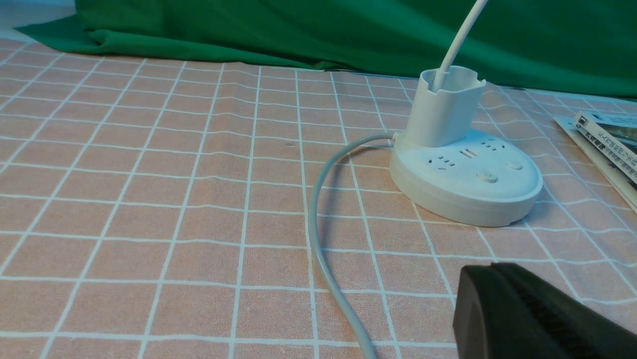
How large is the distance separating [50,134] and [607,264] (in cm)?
48.1

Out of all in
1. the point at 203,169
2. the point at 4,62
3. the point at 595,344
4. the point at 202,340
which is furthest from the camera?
the point at 4,62

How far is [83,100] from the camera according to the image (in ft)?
1.527

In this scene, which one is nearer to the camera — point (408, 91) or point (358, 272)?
point (358, 272)

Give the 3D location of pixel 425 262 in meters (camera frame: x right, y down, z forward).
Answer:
(0.077, 0.057, 0.329)

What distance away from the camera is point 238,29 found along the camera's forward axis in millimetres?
588

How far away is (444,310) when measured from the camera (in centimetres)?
29.4

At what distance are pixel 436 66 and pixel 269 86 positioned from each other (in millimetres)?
242

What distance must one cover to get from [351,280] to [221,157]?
6.99 inches

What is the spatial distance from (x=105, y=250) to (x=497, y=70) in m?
0.545

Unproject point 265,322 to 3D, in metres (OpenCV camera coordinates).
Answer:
(-0.033, 0.082, 0.269)

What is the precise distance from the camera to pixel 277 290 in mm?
290

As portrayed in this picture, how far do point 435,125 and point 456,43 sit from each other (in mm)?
72

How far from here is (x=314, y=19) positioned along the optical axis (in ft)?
1.930

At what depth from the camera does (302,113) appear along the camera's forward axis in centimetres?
50.3

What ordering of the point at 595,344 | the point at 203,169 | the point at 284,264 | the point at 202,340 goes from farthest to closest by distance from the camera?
the point at 203,169 > the point at 284,264 > the point at 202,340 > the point at 595,344

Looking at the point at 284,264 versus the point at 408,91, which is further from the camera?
the point at 408,91

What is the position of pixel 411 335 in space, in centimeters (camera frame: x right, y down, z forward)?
(5.5, 9.2, 27.4)

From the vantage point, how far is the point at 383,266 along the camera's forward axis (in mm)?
321

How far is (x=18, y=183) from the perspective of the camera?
1.138 ft

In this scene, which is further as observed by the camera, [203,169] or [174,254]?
[203,169]

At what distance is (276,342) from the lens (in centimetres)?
25.9

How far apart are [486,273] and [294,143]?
0.350 metres
